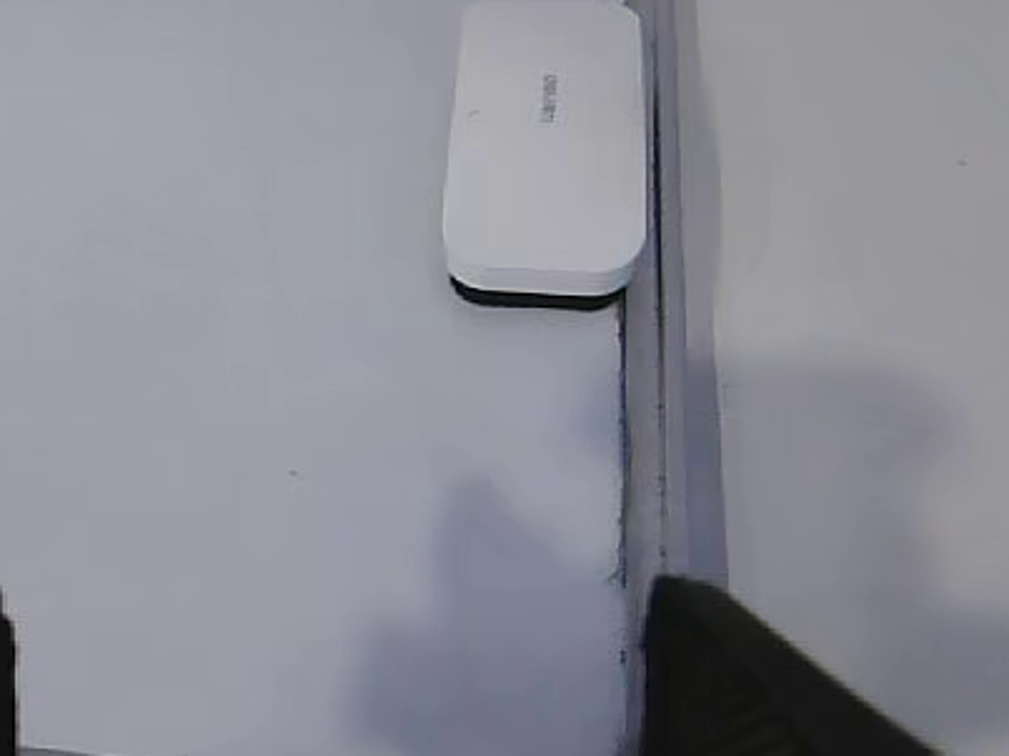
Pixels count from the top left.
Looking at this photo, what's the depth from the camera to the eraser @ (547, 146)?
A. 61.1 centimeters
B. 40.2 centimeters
B. 40.2 centimeters
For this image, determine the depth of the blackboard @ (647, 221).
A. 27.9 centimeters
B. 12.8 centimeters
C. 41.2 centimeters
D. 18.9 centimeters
C. 41.2 centimeters
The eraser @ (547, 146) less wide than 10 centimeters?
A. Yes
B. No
A. Yes
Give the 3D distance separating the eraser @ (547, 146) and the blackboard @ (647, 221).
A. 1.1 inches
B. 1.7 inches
B. 1.7 inches
